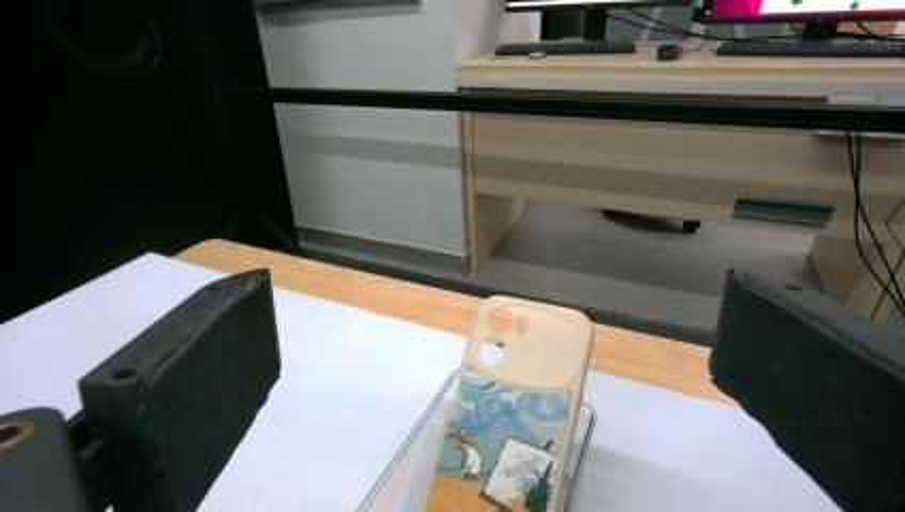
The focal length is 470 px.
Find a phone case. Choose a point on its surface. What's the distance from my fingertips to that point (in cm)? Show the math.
Where the fingertips would meet: at (487, 282), depth ≈ 11.2 cm
Phone case: at (517, 404), depth ≈ 29.2 cm
Forward = object depth - fingertip depth = 29.2 - 11.2 = 18.0 cm
Right of the fingertips ≈ 3.3 cm
Down from the fingertips ≈ 8.8 cm
Distance = √(forward² + right² + down²) = √(18.0² + 3.3² + 8.8²) = 20.3 cm
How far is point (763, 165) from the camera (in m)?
1.186
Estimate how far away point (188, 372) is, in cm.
6.5
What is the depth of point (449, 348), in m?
0.456
